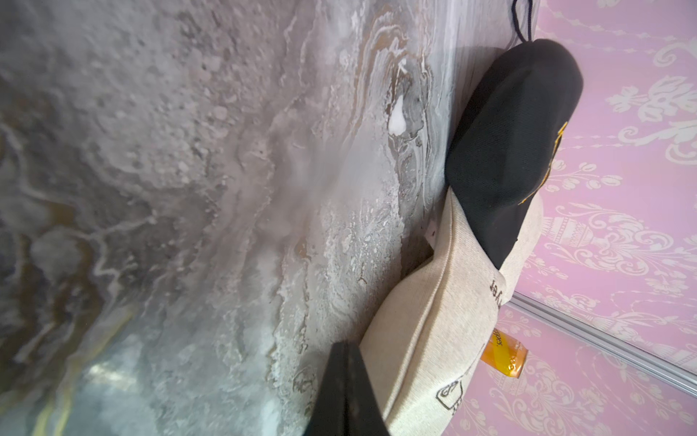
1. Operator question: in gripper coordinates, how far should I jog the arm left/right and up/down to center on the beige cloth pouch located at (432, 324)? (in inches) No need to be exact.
right by 2; down by 2
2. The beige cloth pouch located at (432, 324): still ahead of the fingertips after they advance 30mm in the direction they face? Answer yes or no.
Yes
